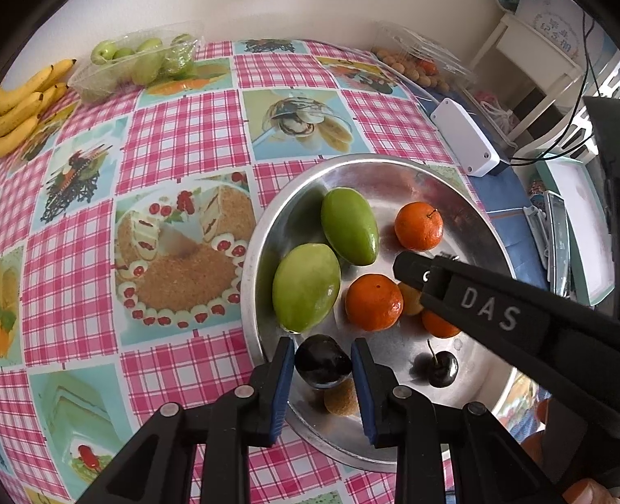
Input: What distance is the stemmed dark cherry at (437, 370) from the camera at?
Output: 14.5 centimeters.
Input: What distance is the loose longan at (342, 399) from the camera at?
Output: 12.4 centimeters.
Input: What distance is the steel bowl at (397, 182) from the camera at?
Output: 20.0 centimeters.
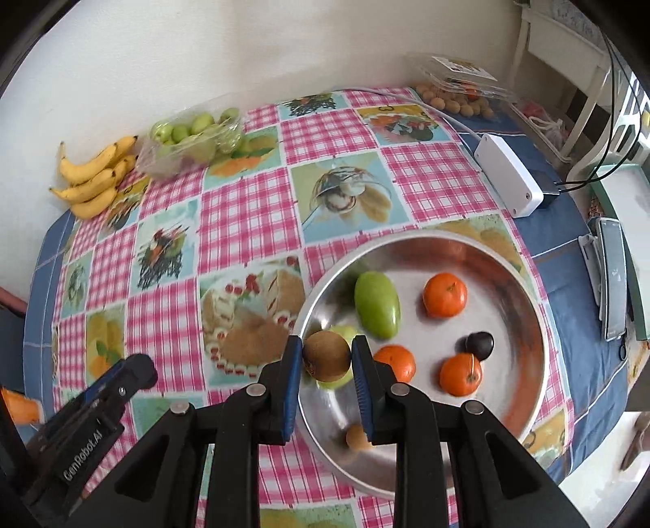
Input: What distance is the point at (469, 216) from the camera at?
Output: 24.4 centimeters.
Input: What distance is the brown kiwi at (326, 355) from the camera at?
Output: 11.8 centimeters.
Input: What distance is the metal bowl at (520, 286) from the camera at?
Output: 17.8 centimeters.
